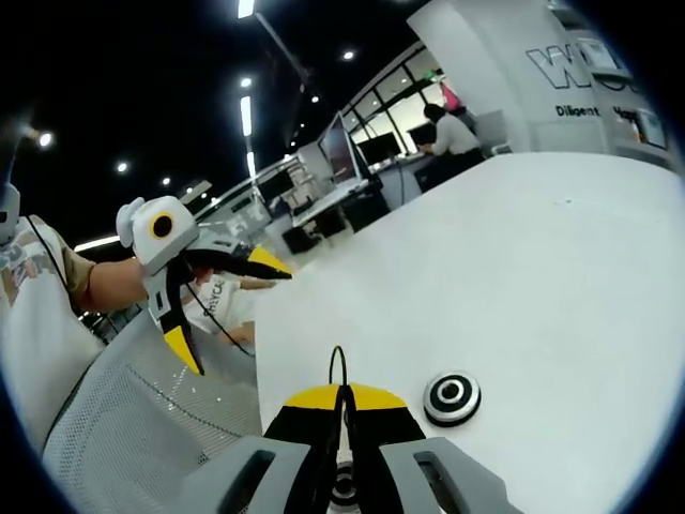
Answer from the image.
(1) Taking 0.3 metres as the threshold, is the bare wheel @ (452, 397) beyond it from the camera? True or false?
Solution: false
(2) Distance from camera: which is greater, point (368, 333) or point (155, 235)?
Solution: point (368, 333)
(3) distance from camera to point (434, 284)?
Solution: 0.277 metres
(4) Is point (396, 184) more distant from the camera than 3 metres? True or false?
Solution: false
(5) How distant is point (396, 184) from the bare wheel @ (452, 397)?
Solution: 1.947 metres
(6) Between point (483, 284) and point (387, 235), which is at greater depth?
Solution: point (387, 235)
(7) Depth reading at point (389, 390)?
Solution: 0.178 metres
